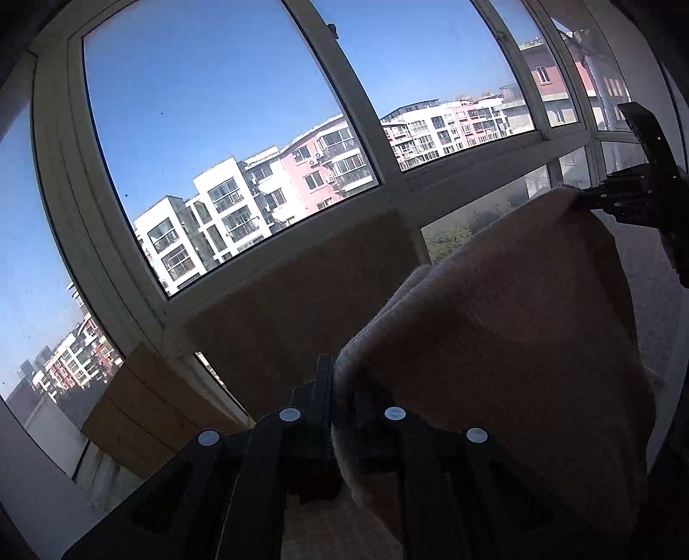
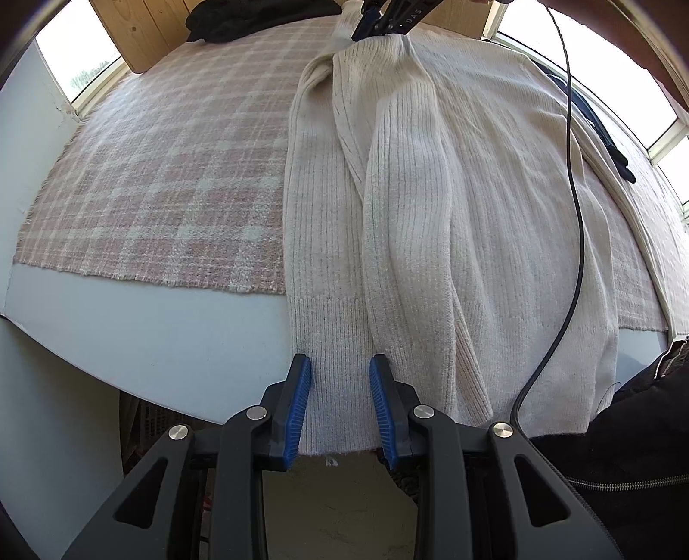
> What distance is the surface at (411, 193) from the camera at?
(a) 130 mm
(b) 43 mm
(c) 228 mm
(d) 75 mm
a
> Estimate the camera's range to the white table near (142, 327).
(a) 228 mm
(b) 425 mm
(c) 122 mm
c
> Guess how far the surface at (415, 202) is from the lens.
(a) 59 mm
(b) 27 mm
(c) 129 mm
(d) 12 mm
c
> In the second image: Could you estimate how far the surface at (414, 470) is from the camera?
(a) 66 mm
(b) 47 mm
a
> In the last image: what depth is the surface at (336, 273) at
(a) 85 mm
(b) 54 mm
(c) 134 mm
c
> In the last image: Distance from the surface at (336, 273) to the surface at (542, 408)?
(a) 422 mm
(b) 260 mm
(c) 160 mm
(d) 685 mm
c
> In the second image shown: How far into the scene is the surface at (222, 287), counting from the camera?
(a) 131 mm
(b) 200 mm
a
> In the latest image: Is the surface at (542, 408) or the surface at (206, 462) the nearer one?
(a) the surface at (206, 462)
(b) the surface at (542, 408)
a
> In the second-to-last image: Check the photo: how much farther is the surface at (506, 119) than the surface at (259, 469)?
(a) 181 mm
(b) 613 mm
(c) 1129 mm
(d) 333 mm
b
